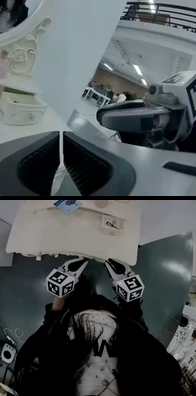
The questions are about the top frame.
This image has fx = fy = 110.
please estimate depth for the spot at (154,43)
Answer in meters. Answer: approx. 2.46 m
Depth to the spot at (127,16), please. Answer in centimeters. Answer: approx. 309 cm
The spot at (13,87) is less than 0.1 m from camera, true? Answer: no
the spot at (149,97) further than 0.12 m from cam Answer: yes
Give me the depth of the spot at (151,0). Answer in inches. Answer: approx. 149 in
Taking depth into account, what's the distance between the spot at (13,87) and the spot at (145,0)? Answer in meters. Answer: approx. 5.92 m
